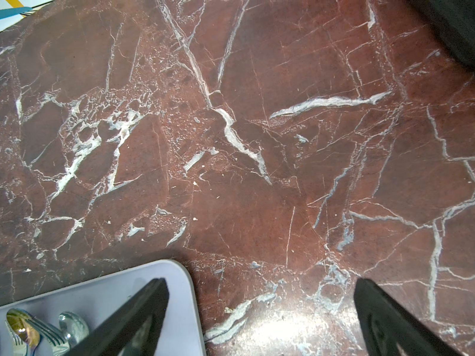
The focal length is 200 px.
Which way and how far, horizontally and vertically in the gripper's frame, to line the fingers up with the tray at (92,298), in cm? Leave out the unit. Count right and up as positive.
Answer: (-21.2, -15.5)
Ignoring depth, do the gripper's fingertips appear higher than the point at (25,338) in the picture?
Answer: yes
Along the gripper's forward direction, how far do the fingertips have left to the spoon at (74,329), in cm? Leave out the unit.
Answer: 7.3
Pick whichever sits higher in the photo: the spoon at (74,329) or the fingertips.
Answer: the fingertips
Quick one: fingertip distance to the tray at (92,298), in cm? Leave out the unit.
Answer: 28.0
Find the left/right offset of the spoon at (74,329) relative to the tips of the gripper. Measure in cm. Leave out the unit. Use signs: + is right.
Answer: -22.3
